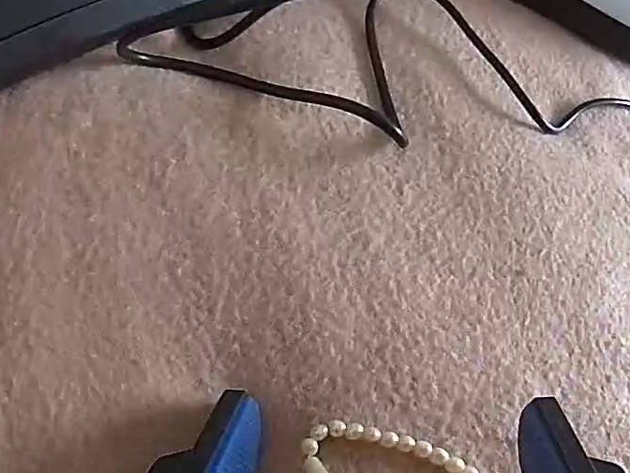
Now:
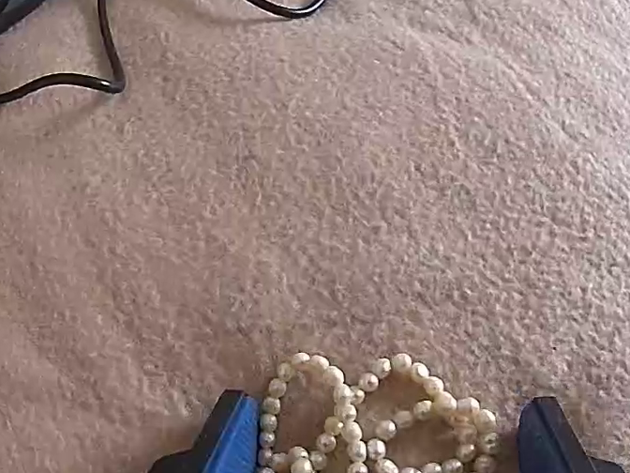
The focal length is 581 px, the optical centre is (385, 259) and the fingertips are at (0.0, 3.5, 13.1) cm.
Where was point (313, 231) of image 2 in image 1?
[565, 365]
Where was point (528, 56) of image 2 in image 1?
out of view
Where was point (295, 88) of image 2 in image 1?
[557, 216]
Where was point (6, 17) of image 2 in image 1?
out of view
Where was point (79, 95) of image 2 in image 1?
[354, 127]
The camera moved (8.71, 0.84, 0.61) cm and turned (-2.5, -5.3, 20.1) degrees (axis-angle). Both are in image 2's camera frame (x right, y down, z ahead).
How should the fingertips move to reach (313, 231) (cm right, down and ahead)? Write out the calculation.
In image 1: (565, 365)
Lens distortion: small
Without the rotation = (565, 365) rotated by (2.5, 5.3, -20.1) degrees = (646, 263)
Shift in x = 646 - 313 = 333 px
Pixels from centre = 646 - 385 = 261 px
Depth = (focal length · move right - pixels from centre · move ahead) / shift = (581 · 8.71 - 261 · 0.61) / 333 = (5060.51 - 159.21) / 333 = 4901.3 / 333 = 14.7 cm
Right of the camera = (x - centre x) · depth / focal length = (313 - 385) · 14.7 / 581 = -1.8 cm
Down from the camera = (y - centre y) · depth / focal length = (231 - 259) · 14.7 / 581 = -0.7 cm
Offset = (right, down, depth) - fingertips = (-1.8, -0.7, 14.7) - (0.0, 3.5, 13.1) = (-1.8, -4.2, 1.6) cm
Would the fingertips close on that exact spot? no
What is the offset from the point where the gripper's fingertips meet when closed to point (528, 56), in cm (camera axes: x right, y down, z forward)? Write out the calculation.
In image 1: out of view, so can't triangulate
Depth by eye ≈ 18.9 cm
Right of the camera ≈ 5.0 cm
Down from the camera ≈ -7.0 cm
Offset = (right, down, depth) - fingertips = (5.0, -7.0, 18.9) - (0.0, 3.5, 13.1) = (5.0, -10.5, 5.8) cm
Would the fingertips close on that exact spot? no
